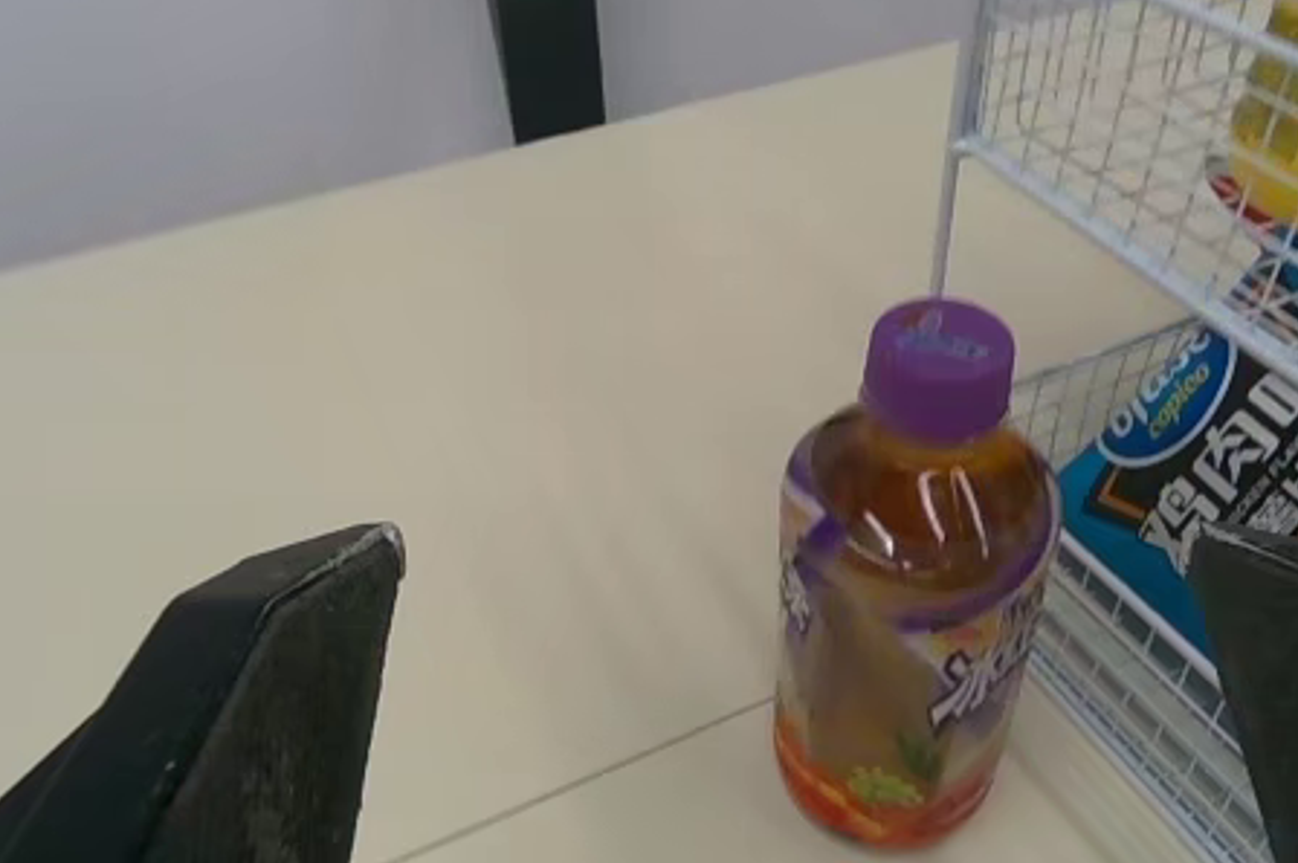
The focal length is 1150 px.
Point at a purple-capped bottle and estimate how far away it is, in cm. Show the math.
Location: (917, 505)
Edges: (785, 541), (1038, 602)
Size in pixels = √((1038 - 785)² + (602 - 541)²) = 260 px
Actual size ≈ 5.7 cm
Depth = focal length · actual size / size in pixels = 1150 · 5.7 / 260 = 25.2 cm
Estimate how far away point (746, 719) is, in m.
0.349
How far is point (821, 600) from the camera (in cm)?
26.2
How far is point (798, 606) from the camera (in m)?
0.275
